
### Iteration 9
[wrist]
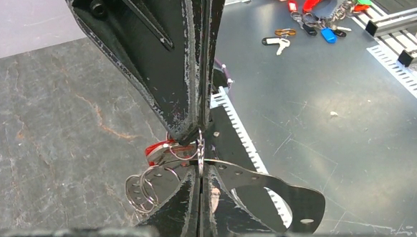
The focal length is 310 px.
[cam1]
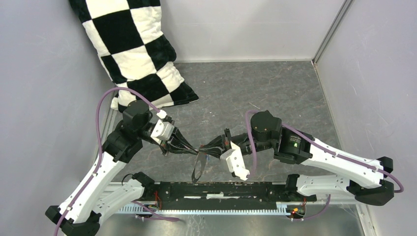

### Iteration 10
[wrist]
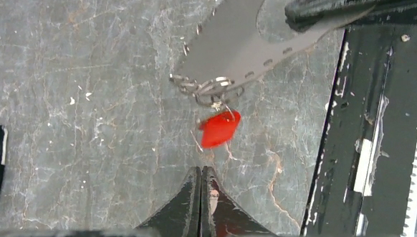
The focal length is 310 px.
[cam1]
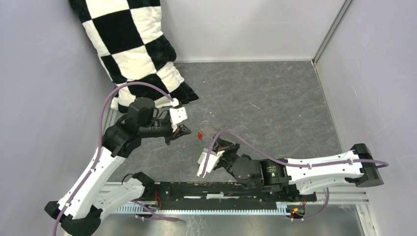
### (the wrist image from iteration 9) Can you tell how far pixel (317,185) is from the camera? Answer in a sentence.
The distance between the camera and pixel (317,185) comes out to 19 inches.

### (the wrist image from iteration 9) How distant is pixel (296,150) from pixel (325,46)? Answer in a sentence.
The distance separating pixel (325,46) and pixel (296,150) is roughly 12 inches.

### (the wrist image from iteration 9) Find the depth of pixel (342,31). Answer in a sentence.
Relative to the camera, pixel (342,31) sits at a depth of 29 inches.

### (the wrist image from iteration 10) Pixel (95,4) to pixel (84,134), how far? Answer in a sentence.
Pixel (95,4) and pixel (84,134) are 8 inches apart.

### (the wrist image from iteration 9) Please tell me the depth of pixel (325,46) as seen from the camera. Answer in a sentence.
Pixel (325,46) is at a depth of 28 inches.

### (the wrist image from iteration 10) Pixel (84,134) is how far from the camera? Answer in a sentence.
The range from the camera to pixel (84,134) is 17 inches.

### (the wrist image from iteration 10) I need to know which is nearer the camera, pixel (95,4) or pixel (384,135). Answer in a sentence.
Measured from the camera, the closer of pixel (95,4) and pixel (384,135) is pixel (384,135).

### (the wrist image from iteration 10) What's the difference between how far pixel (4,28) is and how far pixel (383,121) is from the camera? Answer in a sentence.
Relative to the camera, pixel (4,28) is deeper than pixel (383,121) by 3 inches.

